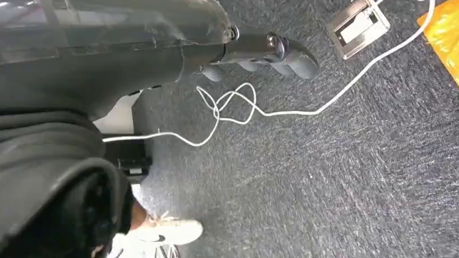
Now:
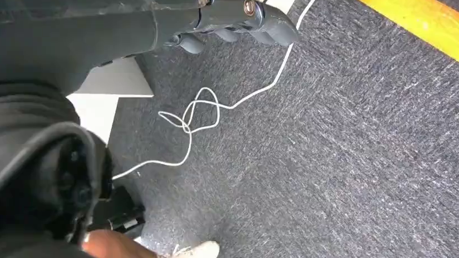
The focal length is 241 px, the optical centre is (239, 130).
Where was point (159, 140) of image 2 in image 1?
[187, 110]
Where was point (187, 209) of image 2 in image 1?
[188, 183]
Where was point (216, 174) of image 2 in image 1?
[226, 166]
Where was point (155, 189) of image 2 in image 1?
[167, 152]
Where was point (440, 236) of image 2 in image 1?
out of view
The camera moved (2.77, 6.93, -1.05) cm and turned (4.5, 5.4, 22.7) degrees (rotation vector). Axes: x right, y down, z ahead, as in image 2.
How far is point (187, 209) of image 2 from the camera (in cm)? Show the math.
In image 1: (188, 183)
Lens distortion: small
Corrected for the turn = (188, 183) rotated by (-4.5, -5.4, -22.7) degrees = (192, 225)
Shift in y = 225 − 209 = 16 px
Pixels from centre = 225 − 130 = 95 px
Depth = (focal length × move down − pixels from centre × move ahead) / shift = (241 × 6.93 − 95 × (-1.05)) / 16 = (1670.13 − (-99.75)) / 16 = 1769.88 / 16 = 110.6 cm
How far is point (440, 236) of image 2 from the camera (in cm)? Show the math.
In image 1: out of view, so can't triangulate
Depth by eye ≈ 49.1 cm
